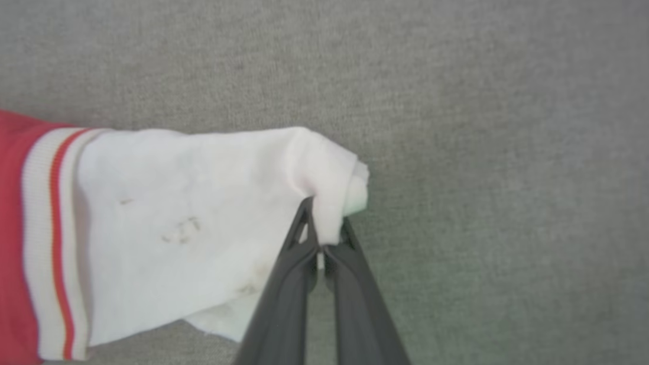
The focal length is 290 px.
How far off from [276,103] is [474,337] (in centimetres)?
12.0

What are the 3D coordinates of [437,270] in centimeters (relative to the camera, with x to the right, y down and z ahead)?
(4.3, 3.4, 11.0)

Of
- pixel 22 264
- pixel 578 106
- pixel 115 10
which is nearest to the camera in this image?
pixel 22 264

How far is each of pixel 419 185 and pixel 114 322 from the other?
0.127 meters

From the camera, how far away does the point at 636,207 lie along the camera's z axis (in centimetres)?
10.6

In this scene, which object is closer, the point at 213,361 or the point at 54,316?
the point at 54,316

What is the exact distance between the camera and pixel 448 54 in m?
0.116

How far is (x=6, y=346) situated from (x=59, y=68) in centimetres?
12.0

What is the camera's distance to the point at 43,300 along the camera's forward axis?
0.299 ft

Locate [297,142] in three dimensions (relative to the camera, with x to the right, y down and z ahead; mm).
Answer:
(-10, -15, 106)

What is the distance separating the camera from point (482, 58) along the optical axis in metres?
0.115

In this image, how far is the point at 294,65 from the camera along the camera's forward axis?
0.395 ft

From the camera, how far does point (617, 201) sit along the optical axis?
106 mm

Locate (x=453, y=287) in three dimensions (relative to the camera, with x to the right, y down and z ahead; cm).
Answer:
(4.9, 4.0, 10.9)

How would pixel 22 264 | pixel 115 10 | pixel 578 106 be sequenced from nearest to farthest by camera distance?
pixel 22 264 < pixel 578 106 < pixel 115 10

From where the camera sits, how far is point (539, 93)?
11.2cm

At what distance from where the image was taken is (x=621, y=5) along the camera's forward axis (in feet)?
0.370

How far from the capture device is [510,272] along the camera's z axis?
4.24 inches

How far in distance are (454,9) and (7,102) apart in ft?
0.693

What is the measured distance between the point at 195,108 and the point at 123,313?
8.5cm

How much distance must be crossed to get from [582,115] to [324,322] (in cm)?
12.8

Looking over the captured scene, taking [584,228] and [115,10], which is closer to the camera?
[584,228]
